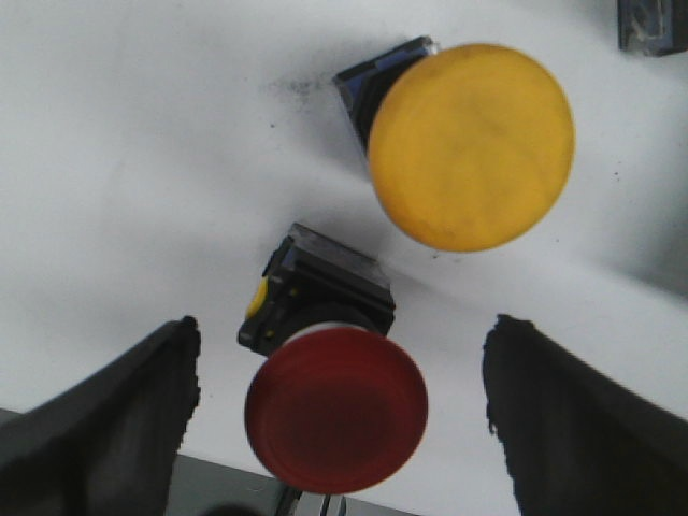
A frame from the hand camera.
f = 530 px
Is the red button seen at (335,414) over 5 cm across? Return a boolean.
false
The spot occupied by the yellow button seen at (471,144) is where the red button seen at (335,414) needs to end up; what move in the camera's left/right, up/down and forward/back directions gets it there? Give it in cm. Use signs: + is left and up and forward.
-2.4, +5.2, -1.3
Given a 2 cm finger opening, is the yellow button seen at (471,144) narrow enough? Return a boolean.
false
